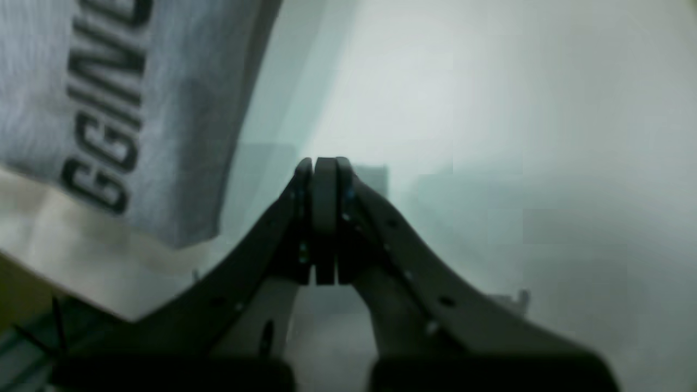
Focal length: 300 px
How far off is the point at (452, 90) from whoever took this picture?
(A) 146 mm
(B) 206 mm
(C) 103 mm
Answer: (A) 146 mm
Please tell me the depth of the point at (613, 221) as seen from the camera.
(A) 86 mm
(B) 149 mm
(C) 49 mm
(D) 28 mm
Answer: (B) 149 mm
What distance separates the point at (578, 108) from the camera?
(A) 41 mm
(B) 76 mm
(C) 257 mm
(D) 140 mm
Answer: (D) 140 mm
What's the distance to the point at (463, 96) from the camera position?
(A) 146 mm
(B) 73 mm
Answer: (A) 146 mm
